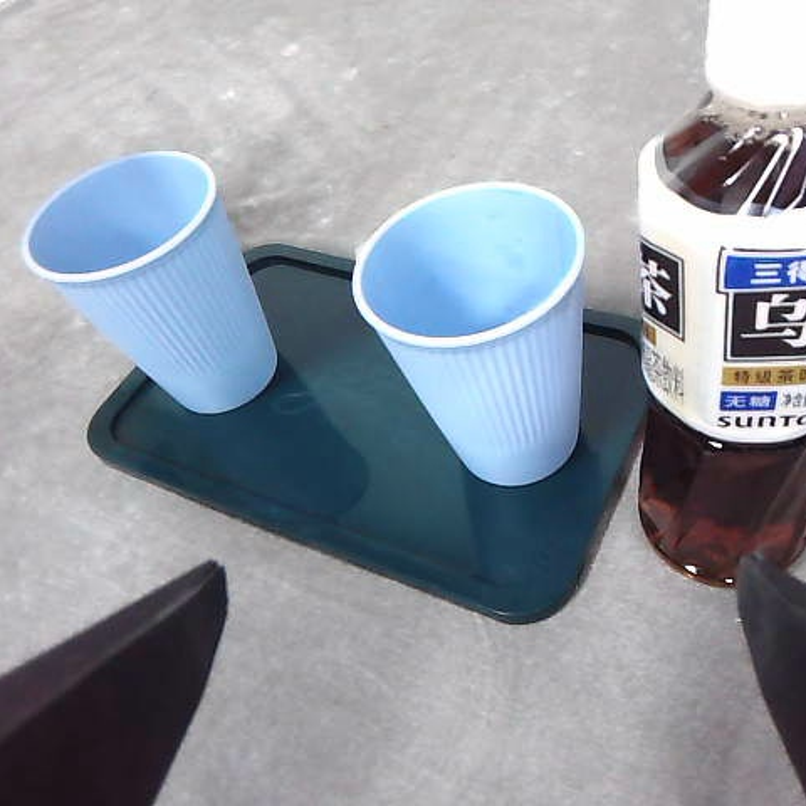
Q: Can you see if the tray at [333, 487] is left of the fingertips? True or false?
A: true
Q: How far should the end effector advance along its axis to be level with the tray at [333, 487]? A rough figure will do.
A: 20 cm
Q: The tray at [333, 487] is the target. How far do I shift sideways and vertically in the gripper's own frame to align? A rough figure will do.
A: left by 7 cm; down by 9 cm
